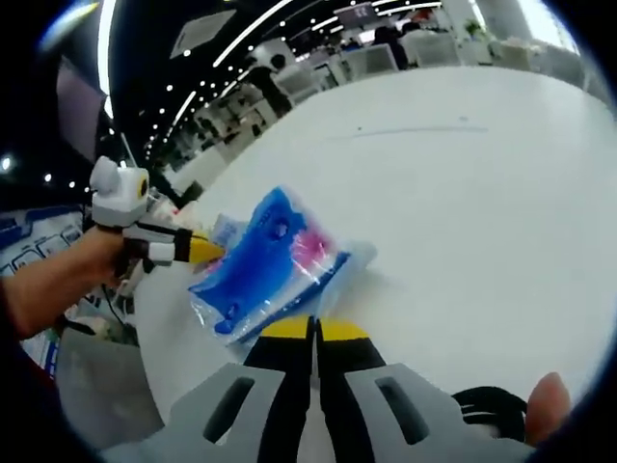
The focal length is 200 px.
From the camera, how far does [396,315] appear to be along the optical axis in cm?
12.4

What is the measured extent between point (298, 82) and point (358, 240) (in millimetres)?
2762

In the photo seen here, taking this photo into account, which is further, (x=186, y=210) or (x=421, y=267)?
(x=186, y=210)

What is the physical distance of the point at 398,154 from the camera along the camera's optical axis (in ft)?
0.797

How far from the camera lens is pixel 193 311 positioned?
234 mm

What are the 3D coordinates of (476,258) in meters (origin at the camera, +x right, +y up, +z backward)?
(0.123, -0.023, -0.116)

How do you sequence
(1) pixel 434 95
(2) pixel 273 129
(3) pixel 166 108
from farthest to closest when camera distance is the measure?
(3) pixel 166 108, (2) pixel 273 129, (1) pixel 434 95

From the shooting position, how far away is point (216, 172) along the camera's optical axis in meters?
1.899

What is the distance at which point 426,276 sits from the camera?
0.131 metres

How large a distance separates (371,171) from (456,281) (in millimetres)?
173

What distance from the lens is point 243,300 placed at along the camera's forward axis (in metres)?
0.152

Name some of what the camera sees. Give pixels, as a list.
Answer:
- blue packet [270,256]

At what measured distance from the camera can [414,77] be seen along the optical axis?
1.598 ft

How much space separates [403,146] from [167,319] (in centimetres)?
45.7

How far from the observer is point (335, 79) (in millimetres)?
2902

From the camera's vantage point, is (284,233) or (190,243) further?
(190,243)

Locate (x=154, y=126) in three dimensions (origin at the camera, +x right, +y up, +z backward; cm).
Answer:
(-413.1, 263.5, -366.9)

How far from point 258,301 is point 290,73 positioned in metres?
2.795
